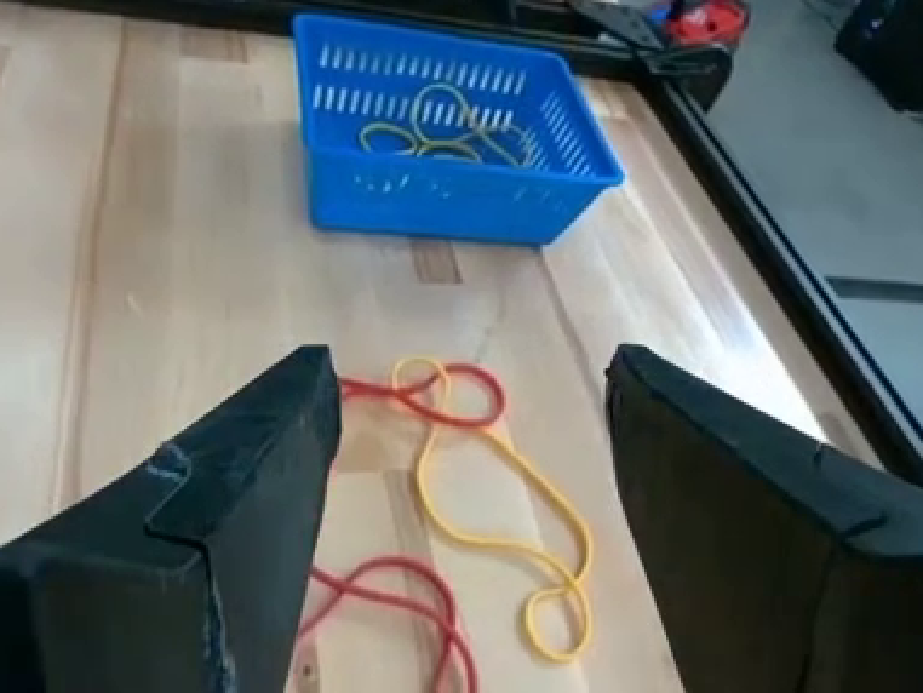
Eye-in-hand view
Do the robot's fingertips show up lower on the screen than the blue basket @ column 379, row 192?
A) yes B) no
A
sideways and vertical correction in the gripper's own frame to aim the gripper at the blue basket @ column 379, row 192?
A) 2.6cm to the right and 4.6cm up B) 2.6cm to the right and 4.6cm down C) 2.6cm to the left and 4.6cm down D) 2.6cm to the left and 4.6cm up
C
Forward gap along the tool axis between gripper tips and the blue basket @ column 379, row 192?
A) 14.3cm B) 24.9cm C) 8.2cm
B
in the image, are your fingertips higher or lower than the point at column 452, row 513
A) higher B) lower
A
